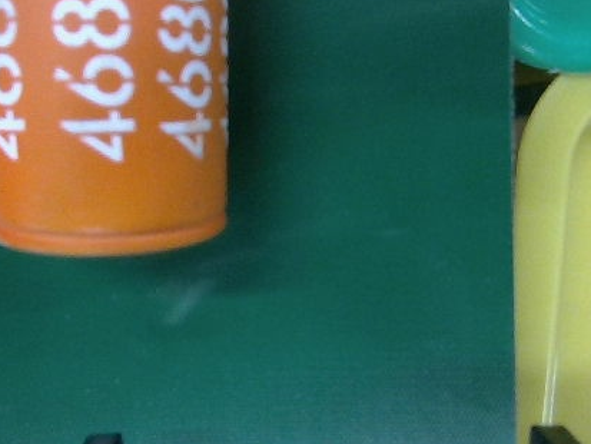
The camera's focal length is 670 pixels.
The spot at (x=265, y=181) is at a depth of 0.148 m.
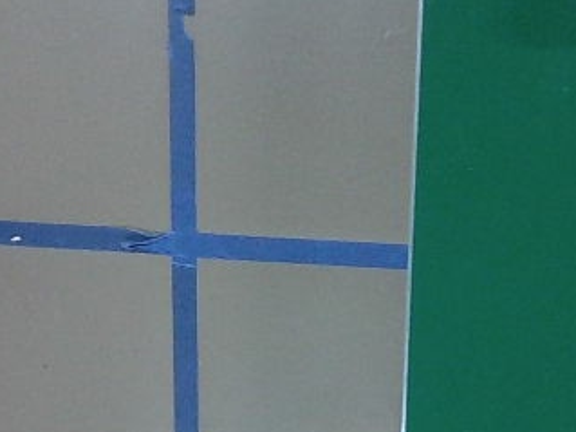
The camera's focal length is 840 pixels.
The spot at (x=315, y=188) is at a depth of 0.324 m.
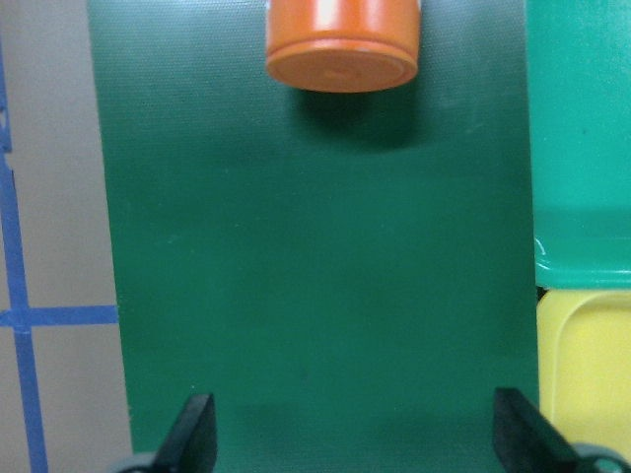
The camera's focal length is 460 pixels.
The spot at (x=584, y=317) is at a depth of 0.225 m.
